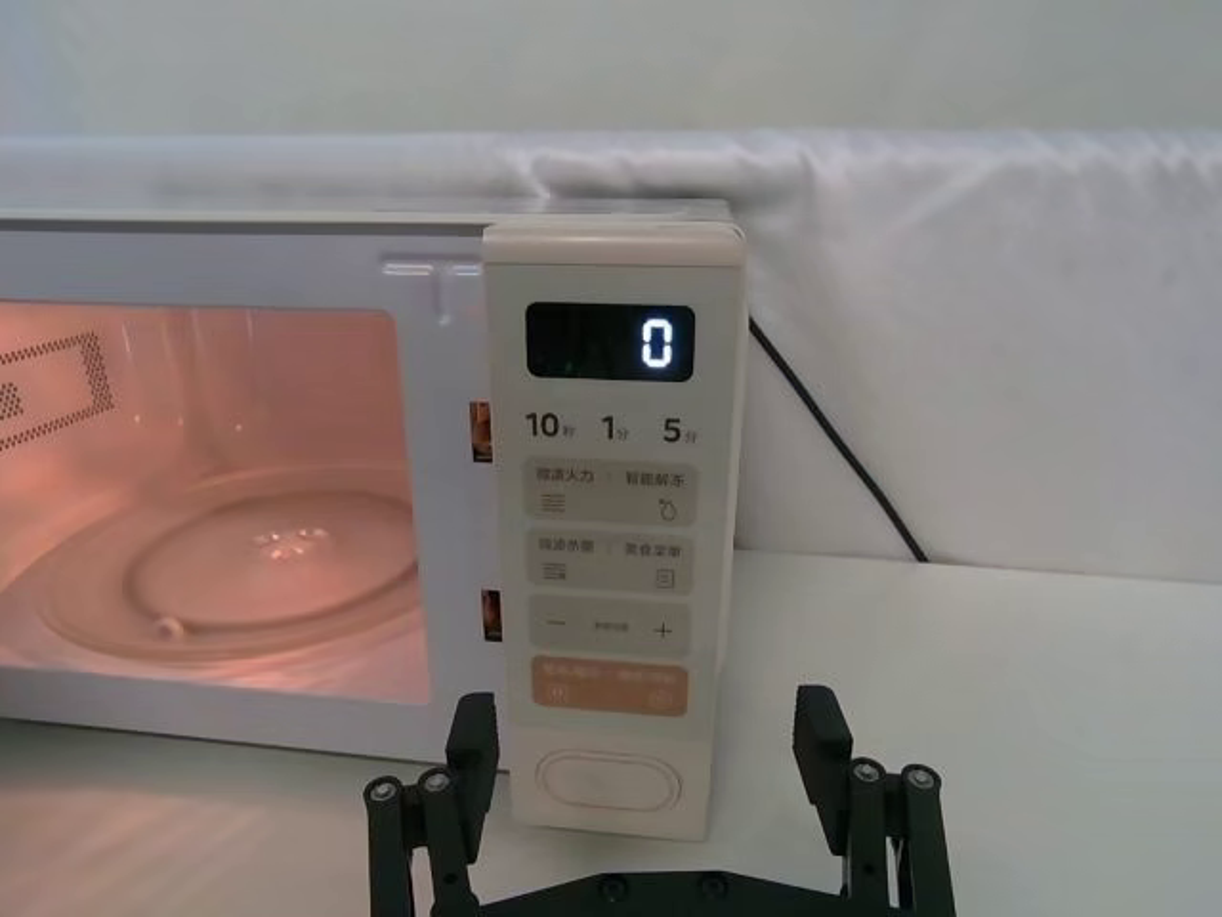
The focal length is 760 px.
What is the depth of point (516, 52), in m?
0.53
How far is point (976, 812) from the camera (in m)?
0.34
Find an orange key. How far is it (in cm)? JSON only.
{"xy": [613, 682], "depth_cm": 27.4}
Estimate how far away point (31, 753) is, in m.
0.36
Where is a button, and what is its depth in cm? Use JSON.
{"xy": [613, 786], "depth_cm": 29.2}
